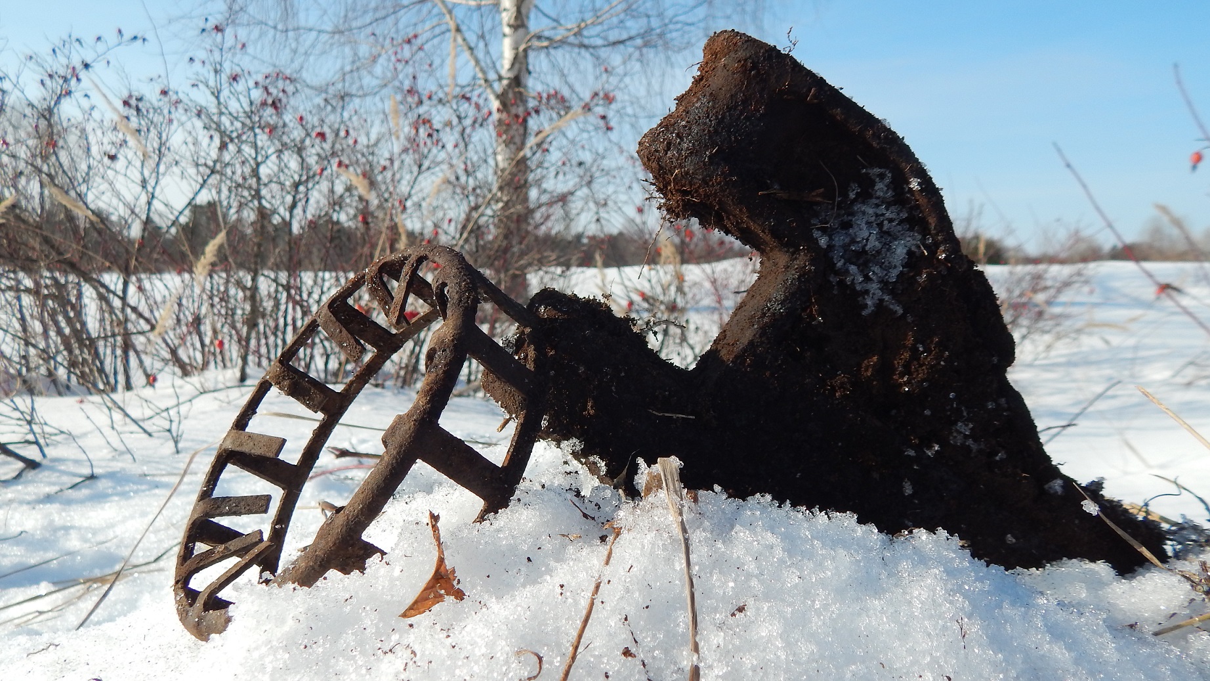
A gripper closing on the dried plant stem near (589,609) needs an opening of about 0.2cm.
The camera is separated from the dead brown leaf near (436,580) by 28.1cm.
